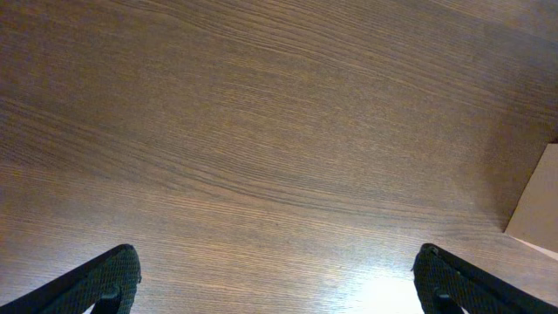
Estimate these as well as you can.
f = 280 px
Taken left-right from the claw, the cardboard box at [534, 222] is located 32.2 centimeters right.
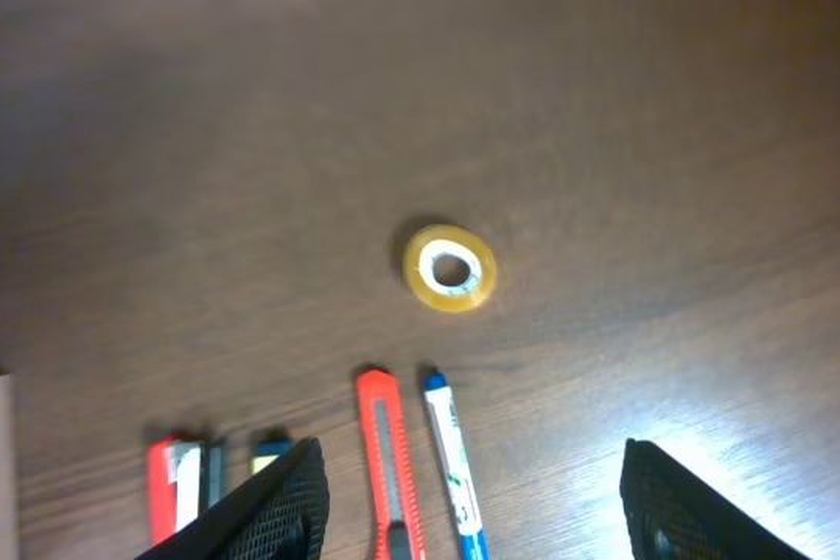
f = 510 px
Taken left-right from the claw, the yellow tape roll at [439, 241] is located 2.6 centimeters left.
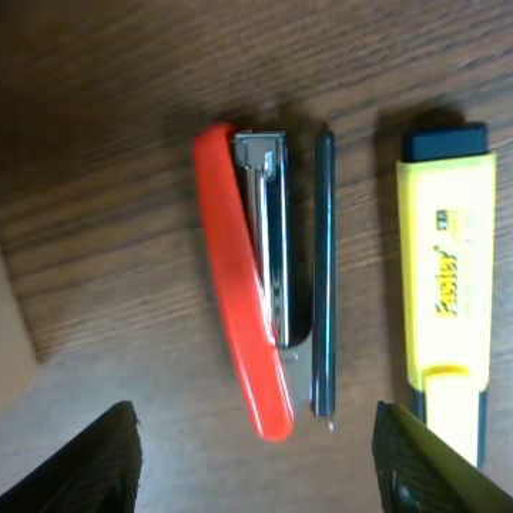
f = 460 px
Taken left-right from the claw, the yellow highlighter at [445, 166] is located 5.0 centimeters right.
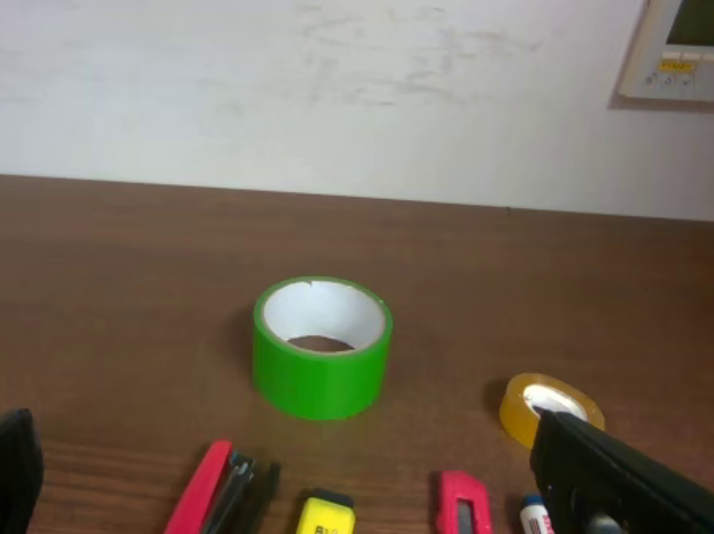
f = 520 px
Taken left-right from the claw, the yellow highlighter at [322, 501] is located 1.5 centimeters right.
